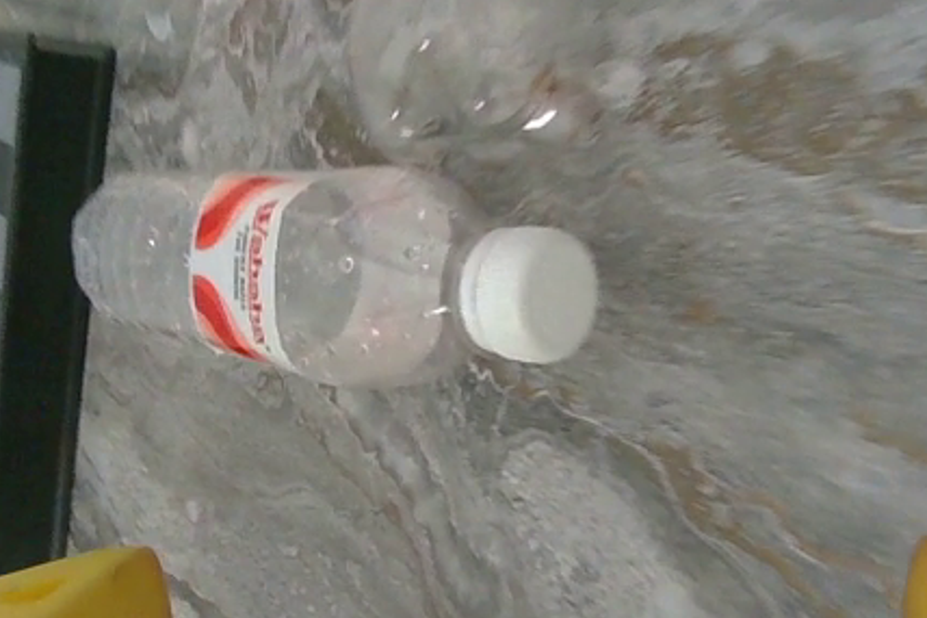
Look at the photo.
After rotating this photo by 360 degrees, is the white cap seen at 529,289 to the right or left of the white-capped bottle seen at 345,274? Answer: Right.
Someone behind the camera is looking at the white-capped bottle seen at 345,274. Which way should they turn their head to see the white cap seen at 529,289, right or left? Answer: Right.
